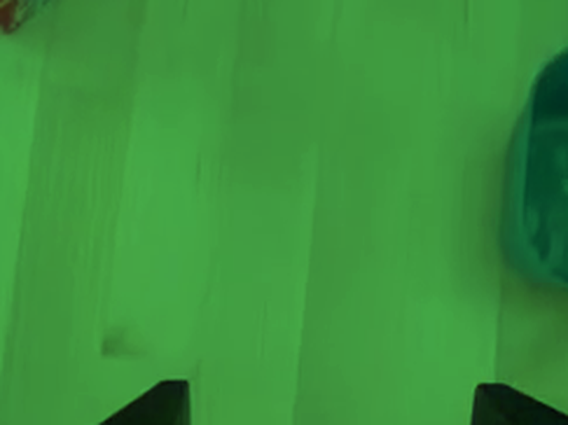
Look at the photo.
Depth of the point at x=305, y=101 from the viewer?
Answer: 38.5 centimetres
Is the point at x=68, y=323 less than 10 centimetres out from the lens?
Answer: nope
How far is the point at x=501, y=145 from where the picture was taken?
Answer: 38.2 centimetres
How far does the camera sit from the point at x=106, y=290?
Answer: 36.4 centimetres
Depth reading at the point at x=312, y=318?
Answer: 36.3 centimetres
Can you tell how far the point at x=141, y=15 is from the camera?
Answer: 39.3 centimetres
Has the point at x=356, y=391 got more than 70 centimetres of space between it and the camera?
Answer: nope
